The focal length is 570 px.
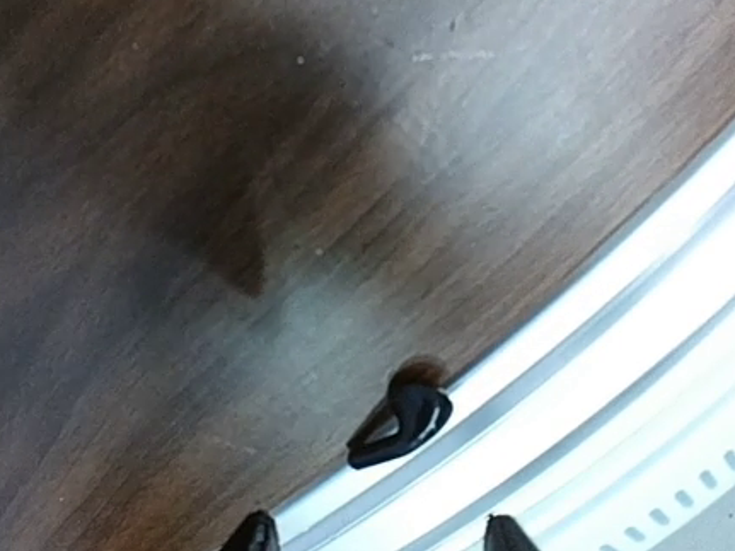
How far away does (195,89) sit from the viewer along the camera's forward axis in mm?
97

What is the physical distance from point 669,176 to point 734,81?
0.028 meters

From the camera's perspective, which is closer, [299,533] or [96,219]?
[96,219]

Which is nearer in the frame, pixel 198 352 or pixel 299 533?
pixel 198 352

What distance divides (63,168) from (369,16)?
6.6cm

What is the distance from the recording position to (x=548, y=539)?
17.1cm

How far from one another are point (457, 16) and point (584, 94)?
0.100 ft

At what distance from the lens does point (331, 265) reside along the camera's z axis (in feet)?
0.385

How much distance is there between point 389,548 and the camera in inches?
6.42

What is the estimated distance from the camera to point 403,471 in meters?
0.146

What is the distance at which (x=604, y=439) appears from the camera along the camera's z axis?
0.150 metres

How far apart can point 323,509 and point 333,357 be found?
52 mm

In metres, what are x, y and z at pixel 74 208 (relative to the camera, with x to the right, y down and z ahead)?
(-0.059, -0.013, 0.105)

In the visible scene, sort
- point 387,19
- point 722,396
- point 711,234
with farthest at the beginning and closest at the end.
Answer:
1. point 722,396
2. point 711,234
3. point 387,19

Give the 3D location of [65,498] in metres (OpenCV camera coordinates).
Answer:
(-0.088, 0.066, 0.145)

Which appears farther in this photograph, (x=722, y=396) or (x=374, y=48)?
(x=722, y=396)

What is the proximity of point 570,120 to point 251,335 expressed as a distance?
8.1cm

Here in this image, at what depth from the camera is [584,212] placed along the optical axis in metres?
0.118

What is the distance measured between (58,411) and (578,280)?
131 mm

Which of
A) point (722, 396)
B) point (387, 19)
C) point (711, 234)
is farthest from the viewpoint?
point (722, 396)

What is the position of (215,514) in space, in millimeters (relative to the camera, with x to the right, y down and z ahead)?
(-43, 68, 151)

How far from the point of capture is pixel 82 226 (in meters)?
0.107

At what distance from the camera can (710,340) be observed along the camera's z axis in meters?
0.138
